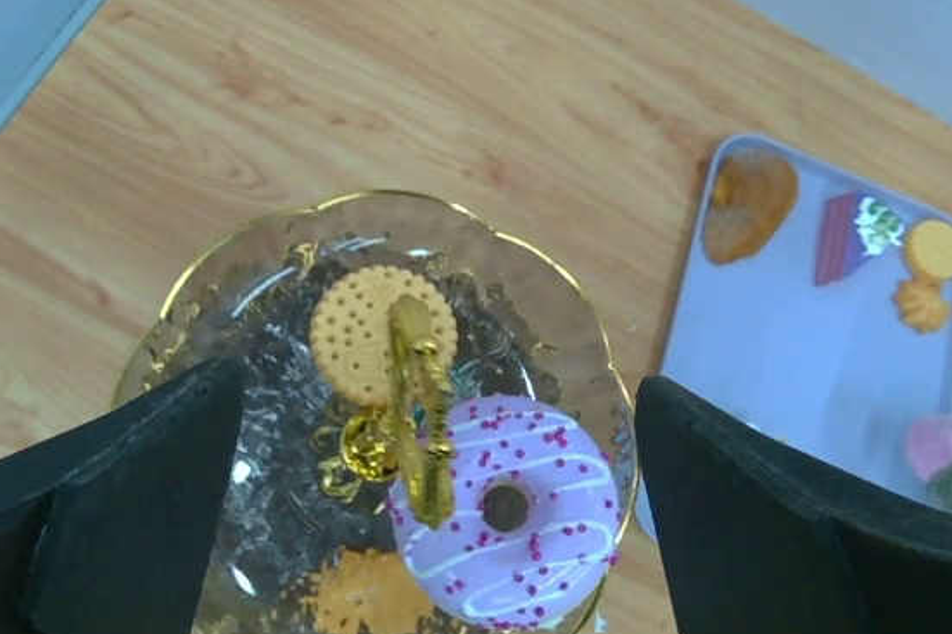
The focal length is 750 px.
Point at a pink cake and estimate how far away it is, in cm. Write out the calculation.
Position in the image: (517, 555)
Edges: (453, 472), (597, 582)
Span in pixels = sqrt((597 - 453)^2 + (582 - 472)^2) = 181 px
Real span ≈ 5.3 cm
Distance = focal length * real span / span in pixels = 750 * 5.3 / 181 = 22.0 cm
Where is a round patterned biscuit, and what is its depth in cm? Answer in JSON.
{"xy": [933, 247], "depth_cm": 55.6}
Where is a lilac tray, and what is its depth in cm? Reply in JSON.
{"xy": [797, 351], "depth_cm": 52.7}
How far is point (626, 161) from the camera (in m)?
0.542
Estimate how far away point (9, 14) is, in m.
0.476
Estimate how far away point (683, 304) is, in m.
0.519
